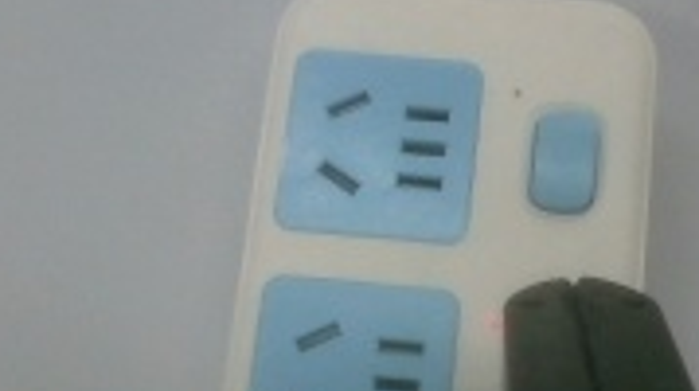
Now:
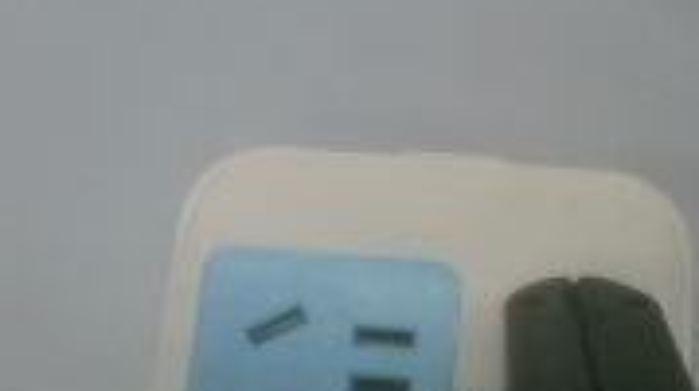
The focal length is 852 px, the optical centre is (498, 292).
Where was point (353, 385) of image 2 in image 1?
[404, 149]
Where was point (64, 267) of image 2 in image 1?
[174, 91]
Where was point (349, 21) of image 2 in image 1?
out of view
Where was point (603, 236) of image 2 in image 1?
[591, 49]
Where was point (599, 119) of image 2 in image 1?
out of view
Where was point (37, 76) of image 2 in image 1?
out of view
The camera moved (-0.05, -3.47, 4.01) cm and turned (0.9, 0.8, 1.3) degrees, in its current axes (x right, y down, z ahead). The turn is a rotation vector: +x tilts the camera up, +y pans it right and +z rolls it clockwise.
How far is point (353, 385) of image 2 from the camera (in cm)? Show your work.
Same point in image 1: (404, 149)
Lens distortion: small
Corrected for the turn = (404, 149) rotated by (-0.9, -0.8, -1.3) degrees = (389, 165)
Parallax in y = 165 - 385 = -220 px
Pixels from centre = 165 - 292 = -127 px
Depth = (focal length · move down - pixels from centre · move ahead) / parallax = (852 · (-3.47) - (-127) · 4.01) / (-220) = (-2956.44 - (-509.27)) / (-220) = -2447.17 / (-220) = 11.1 cm
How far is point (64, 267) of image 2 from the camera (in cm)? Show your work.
Same point in image 1: (174, 91)
Lens distortion: small
Corrected for the turn = (174, 91) rotated by (-0.9, -0.8, -1.3) degrees = (157, 112)
Parallax in y = 112 - 267 = -155 px
Pixels from centre = 112 - 292 = -180 px
Depth = (focal length · move down - pixels from centre · move ahead) / parallax = (852 · (-3.47) - (-180) · 4.01) / (-155) = (-2956.44 - (-721.8)) / (-155) = -2234.64 / (-155) = 14.4 cm
